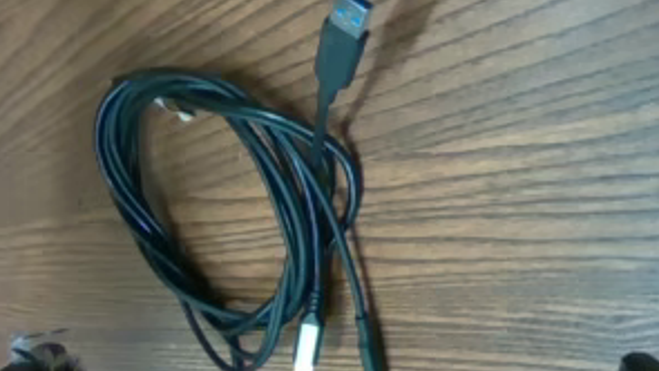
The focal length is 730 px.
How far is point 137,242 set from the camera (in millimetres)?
394

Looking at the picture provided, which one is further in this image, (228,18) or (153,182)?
(153,182)

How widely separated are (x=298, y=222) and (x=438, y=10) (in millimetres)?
114

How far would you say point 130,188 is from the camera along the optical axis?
14.97 inches

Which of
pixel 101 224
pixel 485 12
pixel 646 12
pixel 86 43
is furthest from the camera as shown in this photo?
pixel 101 224

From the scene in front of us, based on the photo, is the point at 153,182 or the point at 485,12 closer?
the point at 485,12

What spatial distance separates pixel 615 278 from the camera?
0.254 meters

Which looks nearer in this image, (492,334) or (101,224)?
(492,334)

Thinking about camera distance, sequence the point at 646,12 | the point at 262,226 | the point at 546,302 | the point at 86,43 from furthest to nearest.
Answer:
1. the point at 86,43
2. the point at 262,226
3. the point at 546,302
4. the point at 646,12

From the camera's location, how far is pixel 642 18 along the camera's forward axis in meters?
0.219

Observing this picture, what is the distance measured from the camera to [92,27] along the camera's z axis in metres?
0.369

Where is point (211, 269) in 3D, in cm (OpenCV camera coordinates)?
(-6.0, 4.2, 37.8)

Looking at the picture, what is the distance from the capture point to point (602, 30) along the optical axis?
0.227m

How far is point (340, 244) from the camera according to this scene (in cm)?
31.4

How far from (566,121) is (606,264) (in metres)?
0.053

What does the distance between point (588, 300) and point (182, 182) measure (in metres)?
0.203

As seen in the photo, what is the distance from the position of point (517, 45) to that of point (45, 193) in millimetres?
311

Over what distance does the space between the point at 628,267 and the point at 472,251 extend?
5.9cm

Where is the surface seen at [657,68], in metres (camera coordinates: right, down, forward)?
(0.103, -0.037, 0.221)

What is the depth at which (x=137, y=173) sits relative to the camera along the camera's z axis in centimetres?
38.4

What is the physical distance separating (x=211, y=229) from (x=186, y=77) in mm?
80

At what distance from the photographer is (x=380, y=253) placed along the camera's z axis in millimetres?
311

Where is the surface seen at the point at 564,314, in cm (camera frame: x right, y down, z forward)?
(8.7, 4.7, 27.1)
